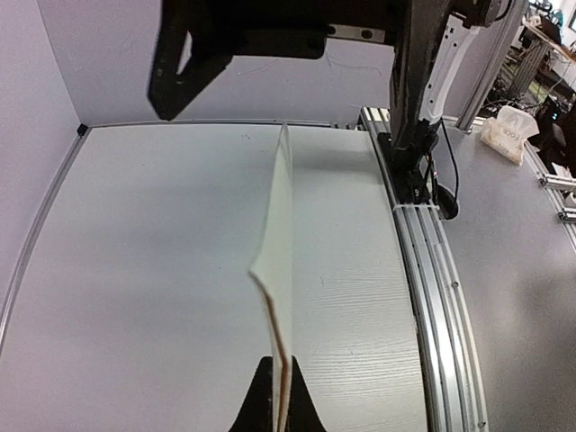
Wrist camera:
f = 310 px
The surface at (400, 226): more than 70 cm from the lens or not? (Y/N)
N
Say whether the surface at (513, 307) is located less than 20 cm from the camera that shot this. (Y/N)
N
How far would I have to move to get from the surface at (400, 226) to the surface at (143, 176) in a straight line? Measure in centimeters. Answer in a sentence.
The surface at (400, 226) and the surface at (143, 176) are 51.4 cm apart.
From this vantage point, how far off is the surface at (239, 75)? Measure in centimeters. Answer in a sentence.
The surface at (239, 75) lies at roughly 63.6 cm from the camera.
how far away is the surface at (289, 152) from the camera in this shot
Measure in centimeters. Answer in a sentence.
In this image, the depth of the surface at (289, 152) is roughly 64.3 cm.
